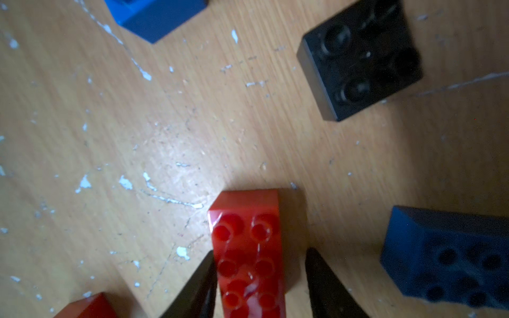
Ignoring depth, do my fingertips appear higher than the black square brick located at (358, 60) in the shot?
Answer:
No.
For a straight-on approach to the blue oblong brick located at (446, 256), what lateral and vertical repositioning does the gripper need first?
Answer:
Move 7.8 cm right and 2.1 cm up.
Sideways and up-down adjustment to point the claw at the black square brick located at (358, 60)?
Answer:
Adjust 3.3 cm right and 8.8 cm up.
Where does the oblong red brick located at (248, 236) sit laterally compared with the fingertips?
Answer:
From here, 0.4 cm left.
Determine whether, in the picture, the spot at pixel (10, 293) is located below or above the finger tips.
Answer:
In the picture, the spot at pixel (10, 293) is below the finger tips.
